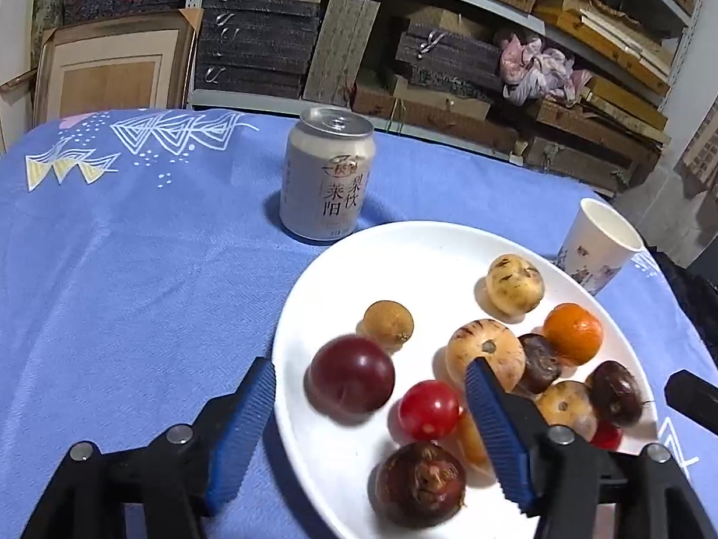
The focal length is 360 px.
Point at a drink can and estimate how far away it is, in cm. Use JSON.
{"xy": [331, 147], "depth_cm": 22.3}
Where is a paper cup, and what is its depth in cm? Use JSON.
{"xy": [599, 241], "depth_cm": 24.9}
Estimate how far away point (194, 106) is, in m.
1.053
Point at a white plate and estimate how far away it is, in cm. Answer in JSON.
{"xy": [431, 268], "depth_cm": 25.5}
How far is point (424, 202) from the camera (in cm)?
34.1
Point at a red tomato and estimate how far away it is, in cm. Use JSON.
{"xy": [428, 413], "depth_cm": 15.4}
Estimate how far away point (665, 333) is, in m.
0.303
